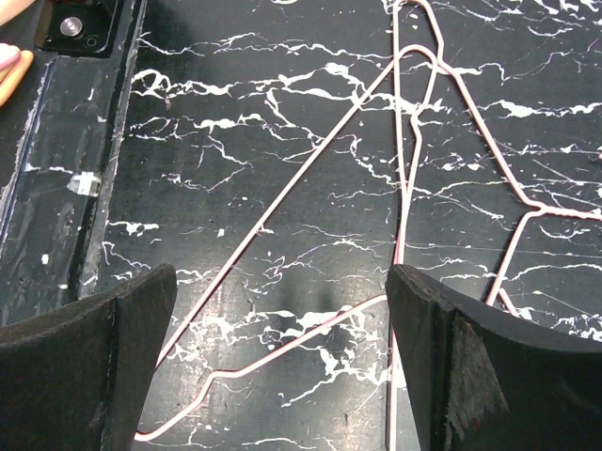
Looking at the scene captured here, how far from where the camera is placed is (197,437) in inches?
10.63

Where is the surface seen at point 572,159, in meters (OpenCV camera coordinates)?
(0.231, -0.060, 0.312)

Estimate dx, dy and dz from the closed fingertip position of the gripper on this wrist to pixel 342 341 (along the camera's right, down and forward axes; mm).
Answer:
(40, 69, 134)

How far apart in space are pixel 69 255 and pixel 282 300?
0.180m

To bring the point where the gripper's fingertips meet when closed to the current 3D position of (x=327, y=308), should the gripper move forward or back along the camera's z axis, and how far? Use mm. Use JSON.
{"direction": "forward", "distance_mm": 139}

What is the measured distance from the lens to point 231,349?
11.13 inches

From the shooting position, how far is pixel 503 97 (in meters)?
0.325

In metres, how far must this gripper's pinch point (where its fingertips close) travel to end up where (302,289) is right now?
0.146

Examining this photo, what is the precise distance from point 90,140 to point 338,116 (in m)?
0.219

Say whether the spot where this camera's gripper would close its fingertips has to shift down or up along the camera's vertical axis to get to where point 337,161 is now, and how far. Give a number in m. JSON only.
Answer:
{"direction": "up", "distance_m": 0.074}

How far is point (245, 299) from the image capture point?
29.1 centimetres

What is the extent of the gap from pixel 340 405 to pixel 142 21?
38.0 centimetres

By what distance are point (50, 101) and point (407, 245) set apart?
0.340 meters

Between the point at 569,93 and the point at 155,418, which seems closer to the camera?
the point at 155,418

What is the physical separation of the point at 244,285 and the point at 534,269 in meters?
0.232

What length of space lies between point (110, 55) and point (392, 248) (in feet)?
1.018

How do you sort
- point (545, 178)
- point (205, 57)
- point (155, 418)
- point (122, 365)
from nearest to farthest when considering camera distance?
1. point (122, 365)
2. point (155, 418)
3. point (545, 178)
4. point (205, 57)

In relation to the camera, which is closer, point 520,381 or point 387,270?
point 520,381

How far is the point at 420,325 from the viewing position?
0.371 ft

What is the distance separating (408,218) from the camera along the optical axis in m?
0.303

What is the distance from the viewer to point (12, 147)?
1.044ft

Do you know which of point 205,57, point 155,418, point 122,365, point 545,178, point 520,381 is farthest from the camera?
point 205,57

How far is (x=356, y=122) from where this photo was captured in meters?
0.321

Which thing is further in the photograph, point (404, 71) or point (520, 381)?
point (404, 71)

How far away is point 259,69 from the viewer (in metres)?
0.333

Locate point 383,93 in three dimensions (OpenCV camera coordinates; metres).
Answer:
(0.072, -0.120, 0.327)

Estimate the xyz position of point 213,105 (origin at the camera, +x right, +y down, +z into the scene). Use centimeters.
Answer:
(-7.8, -10.9, 32.6)
